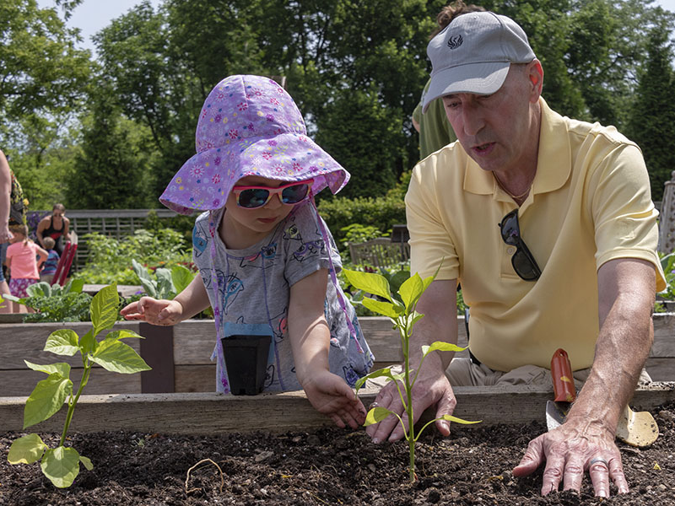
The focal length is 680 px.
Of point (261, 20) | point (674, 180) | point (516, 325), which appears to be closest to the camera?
point (516, 325)

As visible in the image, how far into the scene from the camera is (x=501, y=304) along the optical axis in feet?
6.59

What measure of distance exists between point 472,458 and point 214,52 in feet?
99.9

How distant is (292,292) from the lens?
1936mm

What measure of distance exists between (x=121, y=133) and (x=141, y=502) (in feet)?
102

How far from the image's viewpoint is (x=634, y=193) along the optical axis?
1.69 m

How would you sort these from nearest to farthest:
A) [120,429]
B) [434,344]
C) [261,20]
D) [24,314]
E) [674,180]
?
[434,344]
[120,429]
[24,314]
[674,180]
[261,20]

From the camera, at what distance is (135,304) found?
77.3 inches

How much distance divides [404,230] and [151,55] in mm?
28160

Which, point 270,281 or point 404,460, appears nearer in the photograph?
point 404,460

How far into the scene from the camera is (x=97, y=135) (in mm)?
29771

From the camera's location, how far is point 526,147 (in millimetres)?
1914

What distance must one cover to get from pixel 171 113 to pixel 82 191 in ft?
23.5

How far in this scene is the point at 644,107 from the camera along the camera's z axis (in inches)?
1107

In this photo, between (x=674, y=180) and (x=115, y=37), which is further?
(x=115, y=37)

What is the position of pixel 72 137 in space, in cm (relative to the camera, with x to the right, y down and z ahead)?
(-1365, -598, 3584)

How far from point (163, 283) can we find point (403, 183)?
21472 mm

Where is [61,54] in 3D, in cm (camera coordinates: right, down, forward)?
(-1064, -766, 2685)

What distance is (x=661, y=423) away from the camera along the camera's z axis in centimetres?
155

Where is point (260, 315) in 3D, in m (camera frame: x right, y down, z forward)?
(-0.22, 0.18, 2.00)

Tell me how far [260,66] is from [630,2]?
24.3 m

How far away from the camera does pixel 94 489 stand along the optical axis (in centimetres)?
136

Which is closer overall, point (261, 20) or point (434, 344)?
point (434, 344)
